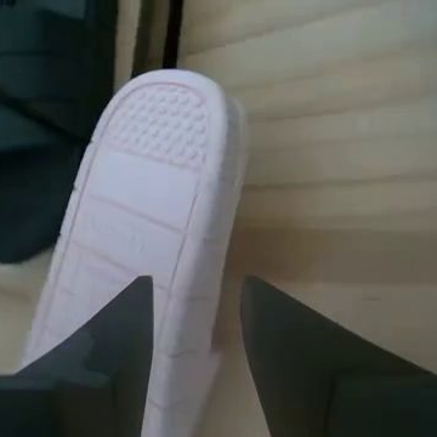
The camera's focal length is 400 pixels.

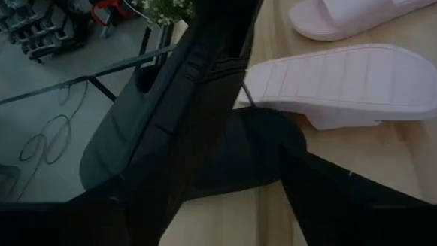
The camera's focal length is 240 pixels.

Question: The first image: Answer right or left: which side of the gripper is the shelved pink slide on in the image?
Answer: left

